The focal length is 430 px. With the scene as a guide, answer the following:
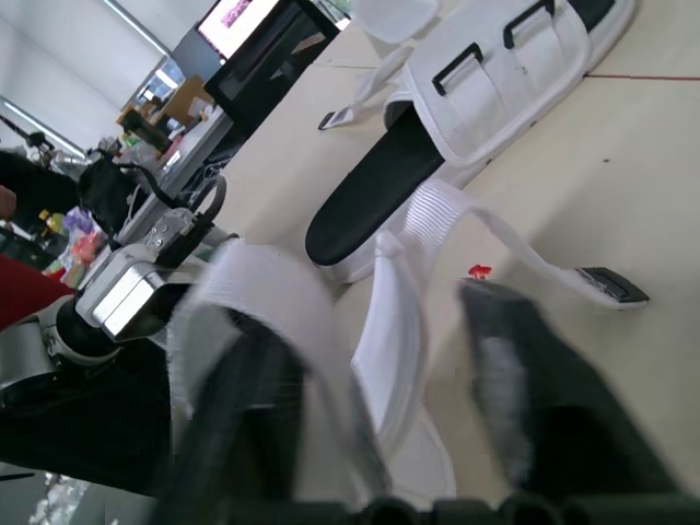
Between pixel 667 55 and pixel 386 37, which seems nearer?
pixel 667 55

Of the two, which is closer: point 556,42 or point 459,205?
point 459,205

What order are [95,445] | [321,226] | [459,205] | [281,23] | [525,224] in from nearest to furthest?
[459,205]
[525,224]
[321,226]
[95,445]
[281,23]

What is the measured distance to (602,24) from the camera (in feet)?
0.76

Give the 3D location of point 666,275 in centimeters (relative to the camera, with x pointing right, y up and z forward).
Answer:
(11.3, -0.4, 15.2)

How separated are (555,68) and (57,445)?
1.00 meters

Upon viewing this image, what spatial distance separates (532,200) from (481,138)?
0.05 m

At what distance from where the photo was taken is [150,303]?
0.21 meters

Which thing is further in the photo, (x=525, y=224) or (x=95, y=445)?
(x=95, y=445)

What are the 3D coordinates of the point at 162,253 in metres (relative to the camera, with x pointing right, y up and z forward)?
(-0.100, 0.006, 0.223)

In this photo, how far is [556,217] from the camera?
0.20m

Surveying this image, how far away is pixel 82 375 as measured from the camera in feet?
1.20

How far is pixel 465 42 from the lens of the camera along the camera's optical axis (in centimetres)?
24.7

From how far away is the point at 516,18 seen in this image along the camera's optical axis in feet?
0.74

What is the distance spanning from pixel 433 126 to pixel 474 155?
0.03 metres

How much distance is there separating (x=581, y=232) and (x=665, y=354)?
6.5 cm

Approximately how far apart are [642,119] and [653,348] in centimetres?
12.0

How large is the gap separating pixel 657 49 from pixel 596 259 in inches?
5.25

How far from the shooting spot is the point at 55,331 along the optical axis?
0.35 metres

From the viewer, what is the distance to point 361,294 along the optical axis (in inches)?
10.81

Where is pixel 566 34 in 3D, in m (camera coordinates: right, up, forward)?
(0.113, 0.122, 0.224)

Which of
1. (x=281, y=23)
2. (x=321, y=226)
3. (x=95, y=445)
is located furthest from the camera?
(x=281, y=23)

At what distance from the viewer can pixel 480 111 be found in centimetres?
23.7
